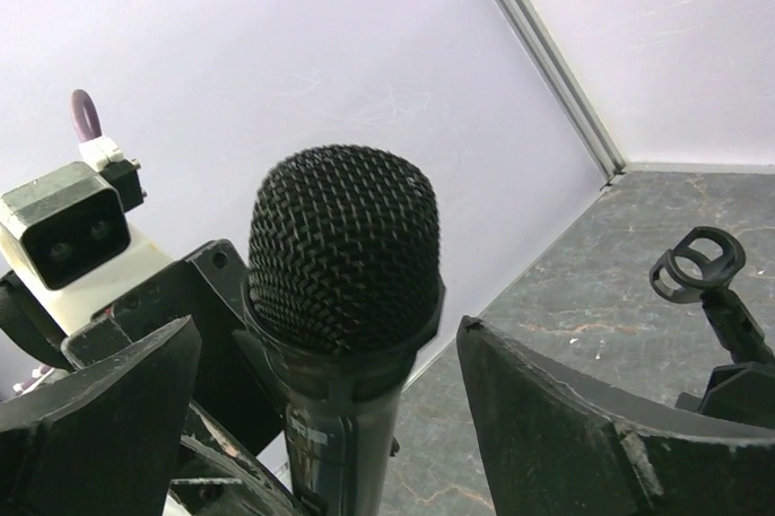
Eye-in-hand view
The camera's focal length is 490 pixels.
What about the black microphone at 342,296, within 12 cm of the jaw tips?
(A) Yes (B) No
(A) Yes

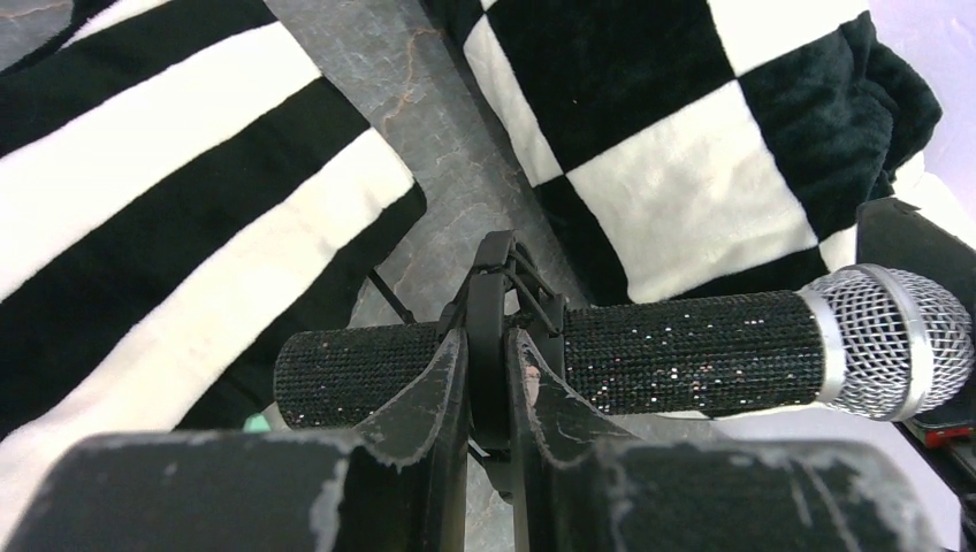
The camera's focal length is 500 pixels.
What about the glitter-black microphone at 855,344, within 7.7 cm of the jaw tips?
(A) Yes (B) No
(B) No

